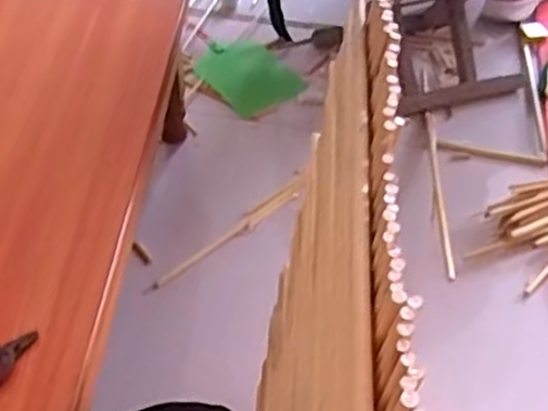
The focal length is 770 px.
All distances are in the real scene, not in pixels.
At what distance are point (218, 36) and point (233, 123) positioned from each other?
0.235 metres

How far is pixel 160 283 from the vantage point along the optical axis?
1005 millimetres

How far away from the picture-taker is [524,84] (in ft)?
4.133

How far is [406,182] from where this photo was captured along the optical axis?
114.6 cm

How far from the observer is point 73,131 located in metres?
0.871

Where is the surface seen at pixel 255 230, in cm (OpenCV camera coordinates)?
(-2.6, 3.5, 107.5)

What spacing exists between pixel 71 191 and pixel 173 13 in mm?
346

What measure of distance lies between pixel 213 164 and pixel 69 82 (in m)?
0.311

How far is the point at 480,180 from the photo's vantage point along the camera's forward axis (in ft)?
3.670

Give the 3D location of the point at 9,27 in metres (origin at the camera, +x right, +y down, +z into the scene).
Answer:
(-0.352, -0.236, 1.023)

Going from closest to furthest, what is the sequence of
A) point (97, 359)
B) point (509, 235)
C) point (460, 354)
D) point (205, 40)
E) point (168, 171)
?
1. point (97, 359)
2. point (460, 354)
3. point (509, 235)
4. point (168, 171)
5. point (205, 40)

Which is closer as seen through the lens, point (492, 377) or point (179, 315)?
point (492, 377)

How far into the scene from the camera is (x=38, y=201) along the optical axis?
2.607ft

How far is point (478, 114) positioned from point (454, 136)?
0.071m

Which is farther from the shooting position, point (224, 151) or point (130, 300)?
point (224, 151)

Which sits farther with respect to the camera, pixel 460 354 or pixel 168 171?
pixel 168 171

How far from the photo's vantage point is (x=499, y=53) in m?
1.323

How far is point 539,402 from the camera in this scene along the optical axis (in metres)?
0.879

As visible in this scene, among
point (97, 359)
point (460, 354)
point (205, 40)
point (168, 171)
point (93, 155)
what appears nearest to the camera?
point (97, 359)

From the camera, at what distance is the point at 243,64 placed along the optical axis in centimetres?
133.8

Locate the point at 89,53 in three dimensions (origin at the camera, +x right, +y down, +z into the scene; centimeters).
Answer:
(-23.2, -19.0, 96.8)

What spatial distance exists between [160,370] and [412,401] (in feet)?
2.703

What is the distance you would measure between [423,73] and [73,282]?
762mm
